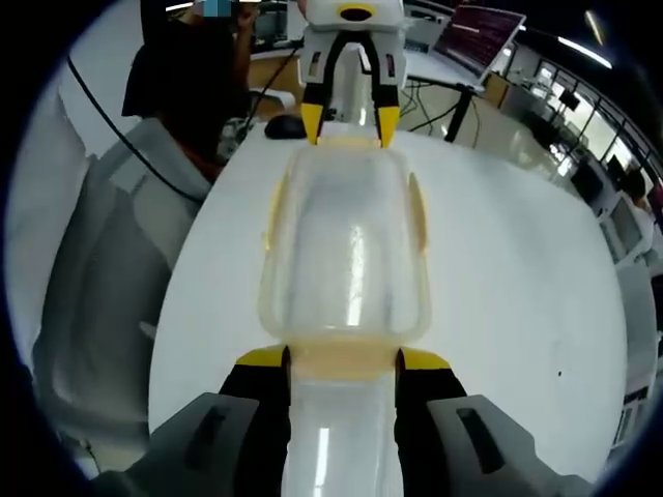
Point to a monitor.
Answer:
(477, 36)

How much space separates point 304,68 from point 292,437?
0.349m

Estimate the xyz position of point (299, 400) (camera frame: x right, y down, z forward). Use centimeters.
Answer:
(-3.9, 14.4, 17.6)

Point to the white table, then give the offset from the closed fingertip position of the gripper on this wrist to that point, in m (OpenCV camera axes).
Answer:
[519,280], offset (0.258, -0.013, 0.119)

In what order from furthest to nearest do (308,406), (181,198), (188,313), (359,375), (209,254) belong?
(181,198) → (209,254) → (188,313) → (308,406) → (359,375)

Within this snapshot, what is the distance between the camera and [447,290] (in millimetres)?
238

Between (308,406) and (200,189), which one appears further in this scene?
(200,189)

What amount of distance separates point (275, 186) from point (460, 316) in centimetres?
30.7

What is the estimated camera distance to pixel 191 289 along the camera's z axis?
0.224 m

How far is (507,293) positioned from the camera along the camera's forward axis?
0.775 ft

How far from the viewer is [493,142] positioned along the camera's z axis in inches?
75.11

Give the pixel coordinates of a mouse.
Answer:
(282,126)

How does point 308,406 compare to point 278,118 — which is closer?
point 308,406

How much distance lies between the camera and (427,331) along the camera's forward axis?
0.211 metres

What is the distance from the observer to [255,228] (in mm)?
271

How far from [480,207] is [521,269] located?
0.126m

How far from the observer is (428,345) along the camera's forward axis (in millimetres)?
206

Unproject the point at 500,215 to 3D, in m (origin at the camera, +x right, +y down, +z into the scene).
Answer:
(0.282, -0.064, 0.307)

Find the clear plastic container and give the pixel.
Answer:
(347, 264)

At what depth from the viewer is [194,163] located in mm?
554

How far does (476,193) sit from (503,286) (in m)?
0.178
